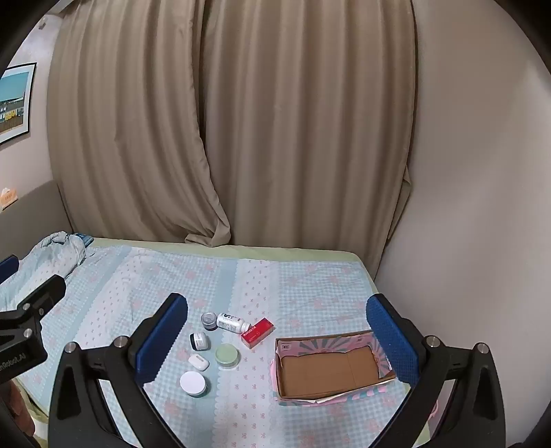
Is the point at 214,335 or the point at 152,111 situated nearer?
the point at 214,335

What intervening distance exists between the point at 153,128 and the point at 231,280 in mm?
791

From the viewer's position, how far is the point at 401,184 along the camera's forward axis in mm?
833

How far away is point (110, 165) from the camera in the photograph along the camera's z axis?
0.846m

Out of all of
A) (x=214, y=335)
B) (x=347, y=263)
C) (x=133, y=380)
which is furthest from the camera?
(x=347, y=263)

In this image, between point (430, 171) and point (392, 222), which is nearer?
point (430, 171)

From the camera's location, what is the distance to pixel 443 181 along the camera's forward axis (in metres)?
0.599

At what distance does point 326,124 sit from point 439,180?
0.522 m

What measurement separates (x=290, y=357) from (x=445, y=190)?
31.57 inches

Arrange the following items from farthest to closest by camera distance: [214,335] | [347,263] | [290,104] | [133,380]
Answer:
[347,263] > [290,104] > [214,335] > [133,380]

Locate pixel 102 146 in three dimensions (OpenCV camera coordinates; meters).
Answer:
(-0.947, -0.474, 0.795)

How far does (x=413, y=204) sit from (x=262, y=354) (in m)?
0.888

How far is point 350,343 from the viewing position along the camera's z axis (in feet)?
1.727

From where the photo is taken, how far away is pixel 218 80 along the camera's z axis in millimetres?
692

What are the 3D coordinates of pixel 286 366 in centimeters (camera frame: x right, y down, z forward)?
(3.6, 38.2, 51.3)

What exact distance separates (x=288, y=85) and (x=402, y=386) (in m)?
1.154

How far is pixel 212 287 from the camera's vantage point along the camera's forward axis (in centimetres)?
77.0

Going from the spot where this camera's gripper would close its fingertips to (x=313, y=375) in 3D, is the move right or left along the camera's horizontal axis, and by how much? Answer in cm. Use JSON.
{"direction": "right", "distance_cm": 11.1}

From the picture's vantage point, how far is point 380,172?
86.1cm

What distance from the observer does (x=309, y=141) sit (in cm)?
84.3

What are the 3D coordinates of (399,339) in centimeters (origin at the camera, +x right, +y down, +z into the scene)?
(5.4, 4.6, 6.9)

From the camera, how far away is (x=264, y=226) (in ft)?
3.567

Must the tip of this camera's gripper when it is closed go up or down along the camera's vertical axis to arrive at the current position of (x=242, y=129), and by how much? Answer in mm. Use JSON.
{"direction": "up", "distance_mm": 473}

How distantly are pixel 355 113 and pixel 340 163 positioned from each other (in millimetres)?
240

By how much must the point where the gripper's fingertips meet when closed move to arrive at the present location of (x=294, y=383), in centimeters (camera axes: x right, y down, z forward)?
(5.7, 38.0, 34.1)

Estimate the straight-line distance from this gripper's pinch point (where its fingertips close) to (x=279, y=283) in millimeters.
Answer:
706

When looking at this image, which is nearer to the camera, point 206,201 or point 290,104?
point 290,104
